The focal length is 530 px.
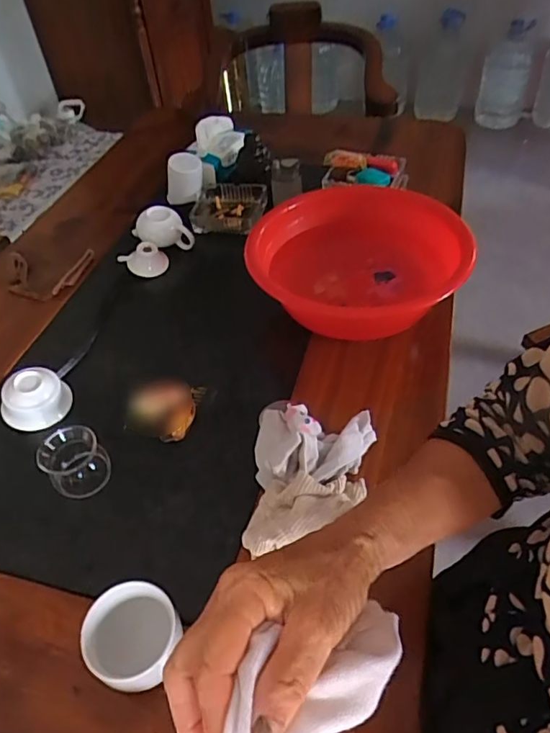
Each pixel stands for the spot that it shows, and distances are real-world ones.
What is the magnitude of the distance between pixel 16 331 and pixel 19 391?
0.18 meters

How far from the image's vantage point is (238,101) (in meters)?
2.42

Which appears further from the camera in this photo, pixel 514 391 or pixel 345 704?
pixel 514 391

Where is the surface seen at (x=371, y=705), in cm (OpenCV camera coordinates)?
(4.4, 15.4, 23.8)

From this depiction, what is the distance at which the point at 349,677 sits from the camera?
24.1 cm

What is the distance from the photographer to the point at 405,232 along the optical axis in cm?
78.4

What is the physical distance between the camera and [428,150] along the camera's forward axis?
1.07 meters

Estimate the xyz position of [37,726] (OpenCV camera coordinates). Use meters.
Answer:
(-0.199, 0.301, 0.440)

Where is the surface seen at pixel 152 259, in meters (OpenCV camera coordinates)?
(-0.199, -0.173, 0.856)

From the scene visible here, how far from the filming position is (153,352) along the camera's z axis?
76.7 centimetres

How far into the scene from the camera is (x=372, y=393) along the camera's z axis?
656mm

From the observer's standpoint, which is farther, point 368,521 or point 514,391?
point 514,391

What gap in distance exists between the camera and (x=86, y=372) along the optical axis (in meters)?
0.72

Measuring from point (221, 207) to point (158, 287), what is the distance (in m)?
0.21

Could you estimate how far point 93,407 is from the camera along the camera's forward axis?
0.70m

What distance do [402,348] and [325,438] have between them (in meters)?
0.19

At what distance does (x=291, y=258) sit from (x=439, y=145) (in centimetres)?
54.9

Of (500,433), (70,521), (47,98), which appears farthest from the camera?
(47,98)

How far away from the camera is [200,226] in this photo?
0.94m

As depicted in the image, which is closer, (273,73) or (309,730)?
(309,730)

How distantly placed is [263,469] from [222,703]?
13.46 inches

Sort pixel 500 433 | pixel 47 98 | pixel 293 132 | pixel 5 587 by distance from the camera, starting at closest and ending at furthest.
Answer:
pixel 500 433, pixel 5 587, pixel 293 132, pixel 47 98

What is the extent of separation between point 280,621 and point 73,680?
1.038ft
